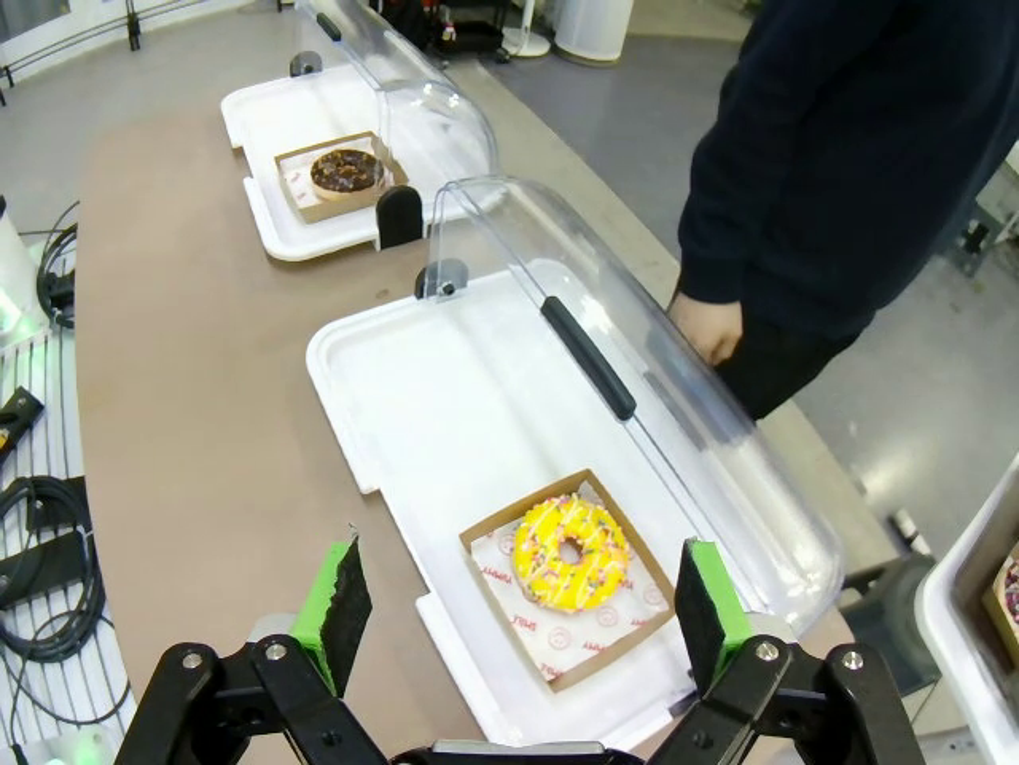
- distance from the brown cardboard box seen at [570, 485] to the chocolate donut seen at [344, 171]? Report lengths in cm. A rough figure will do. Format: JSON
- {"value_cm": 48}
- Looking at the yellow donut seen at [561, 585], how wide is it? Report lengths in cm. A rough figure will do. Format: JSON
- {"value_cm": 9}
- What's the distance to the yellow donut seen at [561, 585] from the camera position? Report lengths in cm. A rough figure will do. Format: JSON
- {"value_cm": 43}
